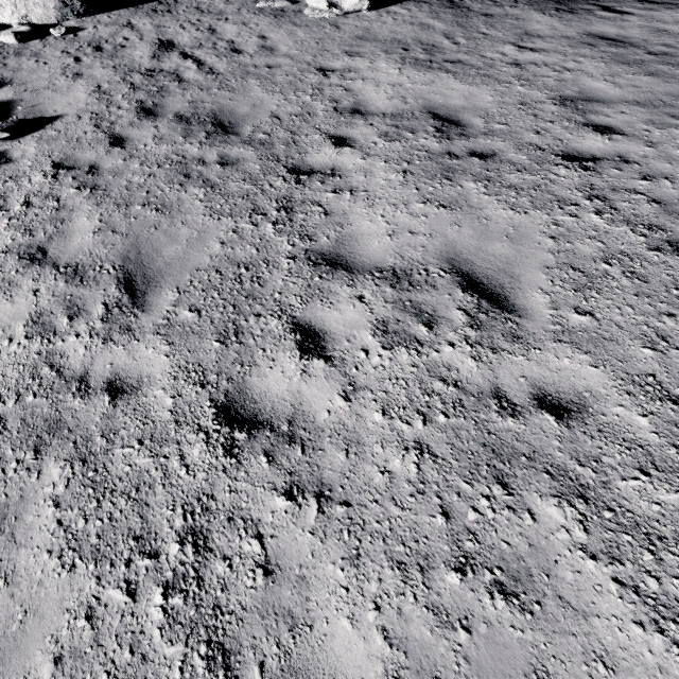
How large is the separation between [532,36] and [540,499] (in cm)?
1104

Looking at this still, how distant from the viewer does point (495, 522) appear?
95.7 inches

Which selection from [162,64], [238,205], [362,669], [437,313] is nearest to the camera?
[362,669]

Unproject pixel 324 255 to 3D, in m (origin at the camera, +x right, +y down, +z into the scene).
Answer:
(-0.20, -1.07, 4.30)

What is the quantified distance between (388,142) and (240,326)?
418cm

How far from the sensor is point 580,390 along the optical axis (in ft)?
9.53

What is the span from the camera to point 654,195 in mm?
4266

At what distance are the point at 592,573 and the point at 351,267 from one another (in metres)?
3.40

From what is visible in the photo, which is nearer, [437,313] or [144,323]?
[437,313]

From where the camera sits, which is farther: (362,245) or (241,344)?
(362,245)

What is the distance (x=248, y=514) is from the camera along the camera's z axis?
269 centimetres

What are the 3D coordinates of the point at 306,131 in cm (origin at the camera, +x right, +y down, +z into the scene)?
(-62, -385, 628)

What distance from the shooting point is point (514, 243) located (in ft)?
13.2

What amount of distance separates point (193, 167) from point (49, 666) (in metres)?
6.17

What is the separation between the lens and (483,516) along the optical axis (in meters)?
2.46

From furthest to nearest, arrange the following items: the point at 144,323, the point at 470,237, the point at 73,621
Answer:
1. the point at 470,237
2. the point at 144,323
3. the point at 73,621

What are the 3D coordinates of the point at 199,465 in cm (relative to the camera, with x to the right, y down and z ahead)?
(-122, 110, 297)

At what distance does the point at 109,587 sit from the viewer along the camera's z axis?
2.51 meters

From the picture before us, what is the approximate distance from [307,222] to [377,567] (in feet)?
13.3

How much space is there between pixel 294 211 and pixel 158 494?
387 cm

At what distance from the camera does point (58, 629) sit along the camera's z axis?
7.86 feet

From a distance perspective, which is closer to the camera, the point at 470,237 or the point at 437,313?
the point at 437,313

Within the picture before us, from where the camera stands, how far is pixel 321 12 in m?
10.0
